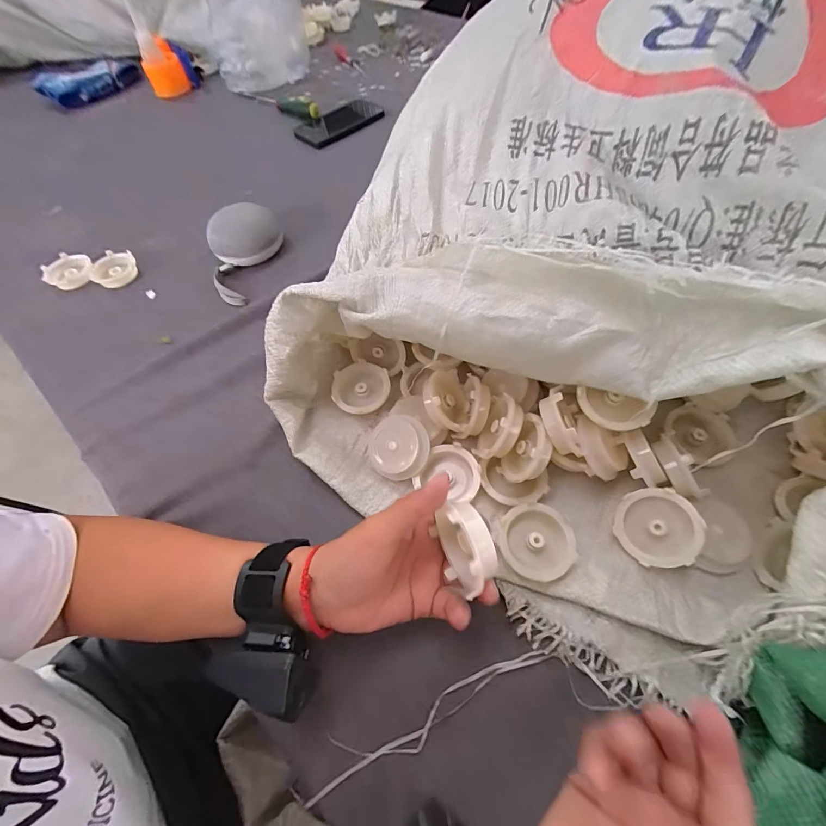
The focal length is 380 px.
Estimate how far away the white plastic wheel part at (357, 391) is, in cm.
38.8
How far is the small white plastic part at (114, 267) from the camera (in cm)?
52.4
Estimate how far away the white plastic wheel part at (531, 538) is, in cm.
30.2
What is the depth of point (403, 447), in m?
0.331
